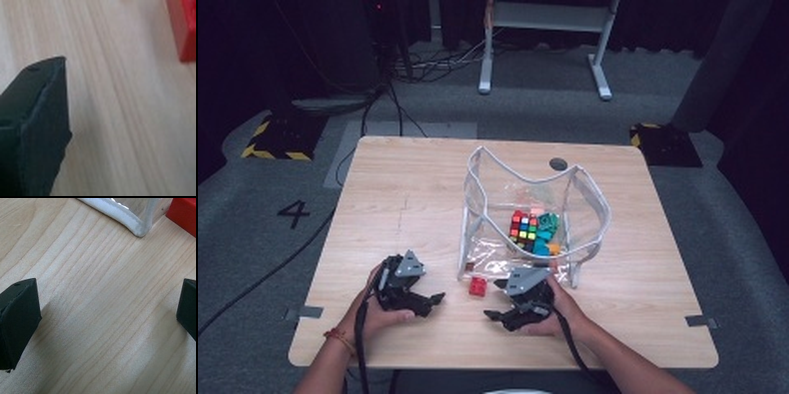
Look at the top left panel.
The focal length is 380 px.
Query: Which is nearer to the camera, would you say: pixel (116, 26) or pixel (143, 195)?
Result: Going with pixel (143, 195).
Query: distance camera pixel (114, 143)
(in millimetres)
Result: Looks like 110 millimetres.
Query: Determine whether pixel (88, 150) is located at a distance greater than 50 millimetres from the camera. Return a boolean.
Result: True
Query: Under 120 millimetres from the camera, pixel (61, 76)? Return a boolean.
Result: True
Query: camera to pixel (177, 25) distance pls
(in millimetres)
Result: Estimated at 117 millimetres.
